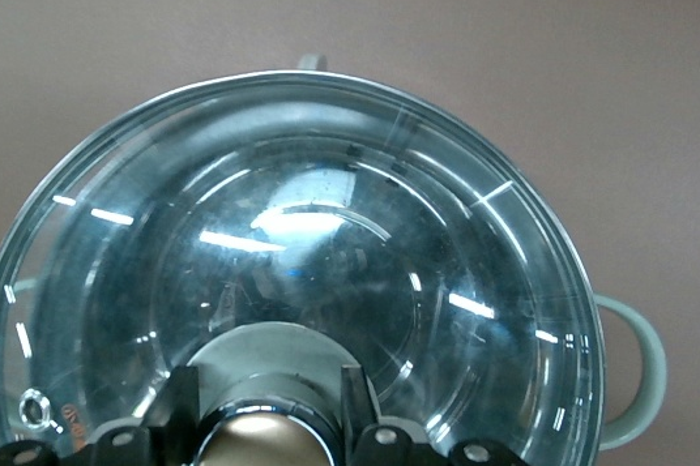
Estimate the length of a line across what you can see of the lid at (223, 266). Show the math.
Physical span ≈ 23.3 cm
Endpoints: (2, 249), (590, 296)
Span in the image = √((590 − 2)² + (296 − 249)²) = 590 px
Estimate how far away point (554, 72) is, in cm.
32.4
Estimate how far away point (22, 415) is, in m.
0.202
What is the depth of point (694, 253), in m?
0.327
